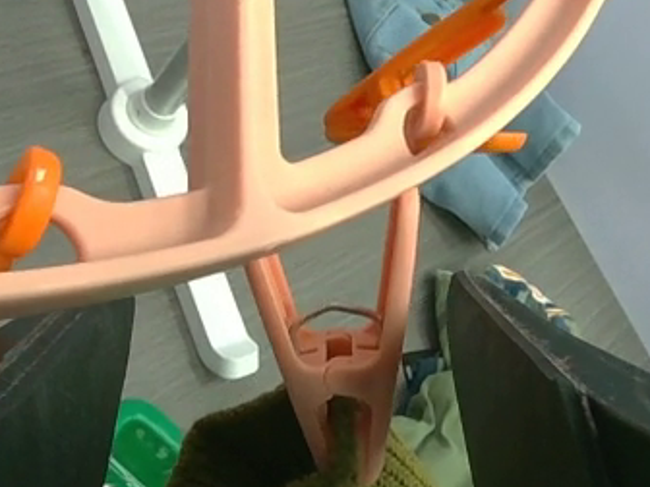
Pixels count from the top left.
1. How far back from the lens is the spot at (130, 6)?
Around 56.6 cm.
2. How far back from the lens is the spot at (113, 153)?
Around 51.3 cm.
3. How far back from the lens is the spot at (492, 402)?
Around 11.8 cm.
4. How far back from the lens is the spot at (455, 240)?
Around 68.2 cm.
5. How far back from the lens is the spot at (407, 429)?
Around 51.6 cm.
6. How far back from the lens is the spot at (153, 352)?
Around 48.2 cm.
